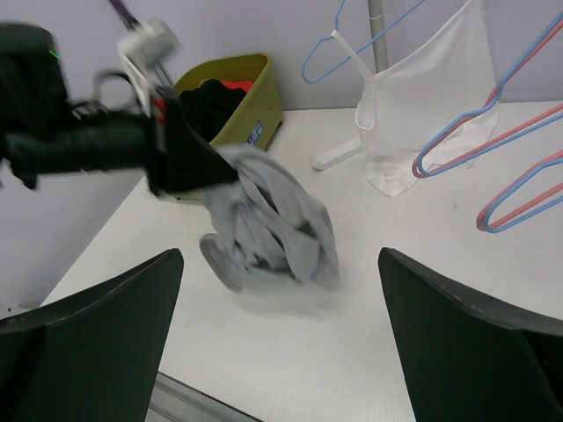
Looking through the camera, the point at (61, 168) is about 0.298 m away.
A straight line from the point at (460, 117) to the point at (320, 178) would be 0.291 m long.
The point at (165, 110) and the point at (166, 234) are 0.525 m apart.
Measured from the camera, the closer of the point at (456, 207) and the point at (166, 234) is the point at (456, 207).
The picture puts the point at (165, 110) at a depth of 0.307 m.
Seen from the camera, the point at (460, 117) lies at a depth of 0.642 m.
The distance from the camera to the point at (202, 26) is 0.880 m.
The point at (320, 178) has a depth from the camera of 0.740 m.
